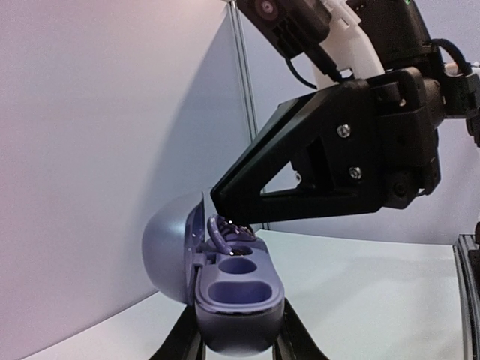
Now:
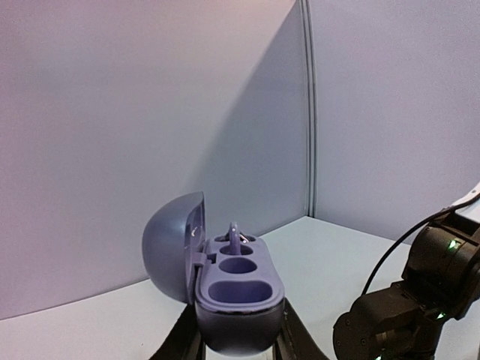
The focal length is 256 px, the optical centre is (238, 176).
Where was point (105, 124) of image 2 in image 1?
[41, 163]
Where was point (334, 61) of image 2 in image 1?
[268, 71]
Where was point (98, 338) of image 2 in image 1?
out of view
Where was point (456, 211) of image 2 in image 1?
moved
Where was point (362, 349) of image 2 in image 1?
moved
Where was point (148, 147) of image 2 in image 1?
[87, 181]
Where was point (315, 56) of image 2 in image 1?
[249, 68]
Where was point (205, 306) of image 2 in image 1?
on the gripper
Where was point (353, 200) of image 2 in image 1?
hidden
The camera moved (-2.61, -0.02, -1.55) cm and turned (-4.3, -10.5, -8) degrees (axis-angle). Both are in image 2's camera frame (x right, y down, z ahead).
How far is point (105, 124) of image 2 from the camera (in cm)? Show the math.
In image 1: (41, 163)
Lens distortion: too large to triangulate
Depth ≈ 49.1 cm
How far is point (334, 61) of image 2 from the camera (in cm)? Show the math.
In image 1: (268, 71)
Lens distortion: too large to triangulate
Depth ≈ 83.5 cm
